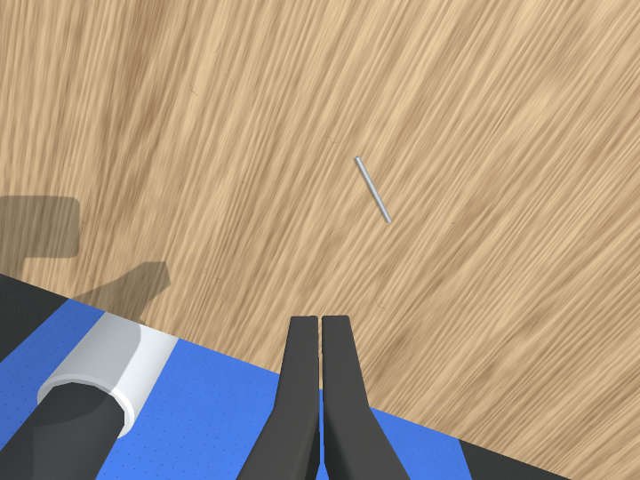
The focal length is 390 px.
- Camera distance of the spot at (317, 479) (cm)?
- approximately 63.8 cm
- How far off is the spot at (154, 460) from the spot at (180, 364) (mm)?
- approximately 181 mm
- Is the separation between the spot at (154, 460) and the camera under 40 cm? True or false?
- false
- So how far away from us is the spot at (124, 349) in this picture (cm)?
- approximately 38.5 cm
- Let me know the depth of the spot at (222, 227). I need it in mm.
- approximately 300 mm
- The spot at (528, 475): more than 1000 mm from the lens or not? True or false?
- true
